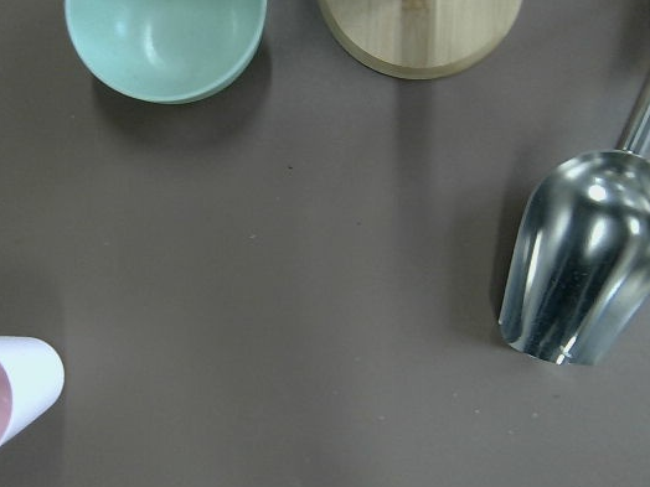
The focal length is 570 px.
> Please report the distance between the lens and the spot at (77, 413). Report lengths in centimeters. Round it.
42 centimeters
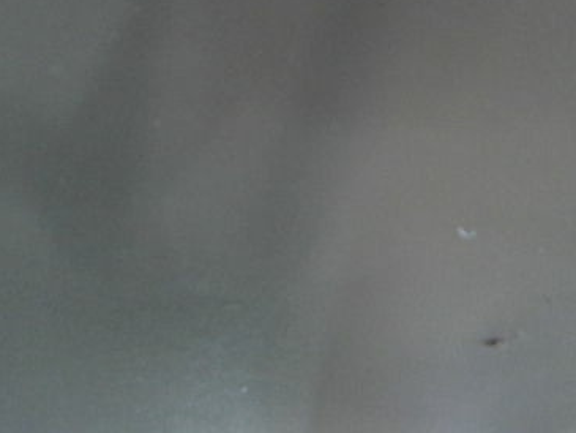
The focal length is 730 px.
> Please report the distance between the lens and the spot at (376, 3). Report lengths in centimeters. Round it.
10 centimeters
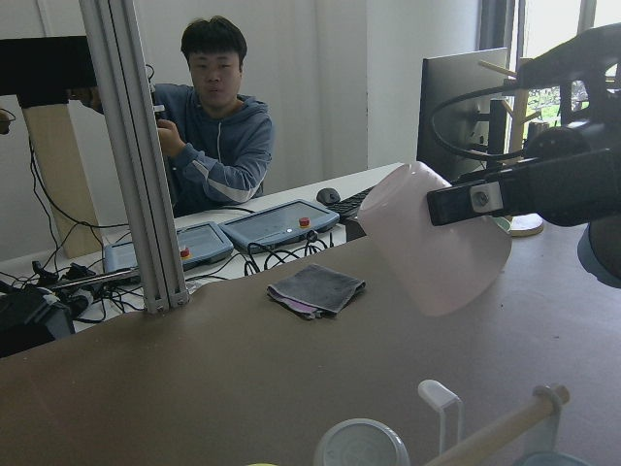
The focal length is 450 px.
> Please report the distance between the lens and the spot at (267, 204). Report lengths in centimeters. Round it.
147 centimeters
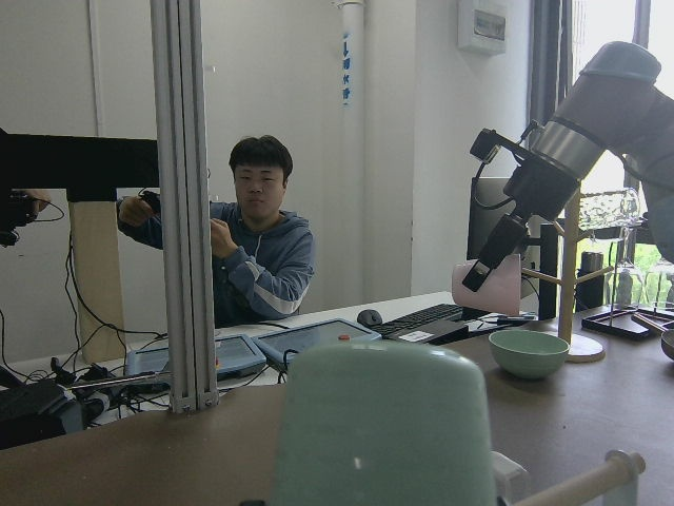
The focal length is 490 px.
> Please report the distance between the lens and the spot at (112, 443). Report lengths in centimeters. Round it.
64 centimeters
